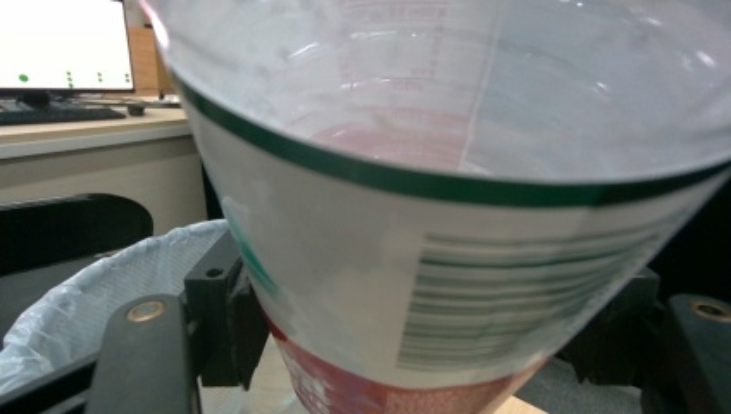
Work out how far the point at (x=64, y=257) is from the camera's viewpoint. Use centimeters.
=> approximately 76.0 centimeters
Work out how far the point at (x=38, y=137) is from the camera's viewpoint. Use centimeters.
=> approximately 116.1 centimeters
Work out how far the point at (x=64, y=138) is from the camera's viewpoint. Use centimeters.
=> approximately 120.8 centimeters
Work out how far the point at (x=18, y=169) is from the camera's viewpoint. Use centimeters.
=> approximately 114.8 centimeters
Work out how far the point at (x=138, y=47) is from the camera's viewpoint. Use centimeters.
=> approximately 251.6 centimeters
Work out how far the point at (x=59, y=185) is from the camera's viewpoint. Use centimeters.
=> approximately 125.2 centimeters
